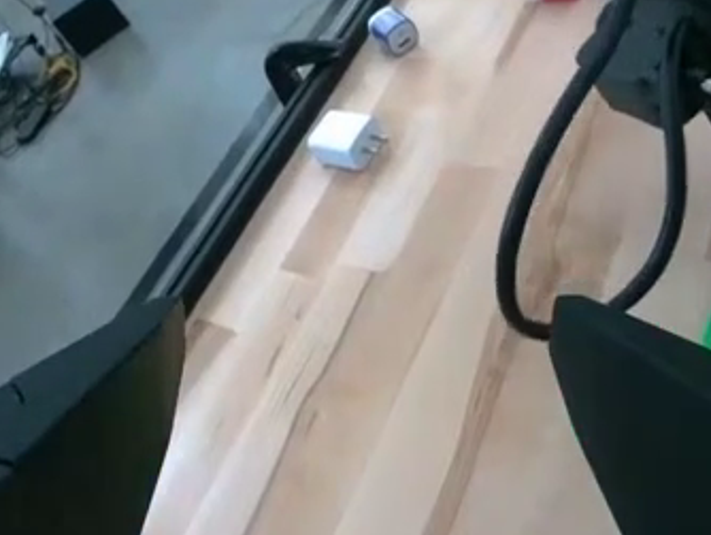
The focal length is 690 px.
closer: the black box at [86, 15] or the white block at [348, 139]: white block
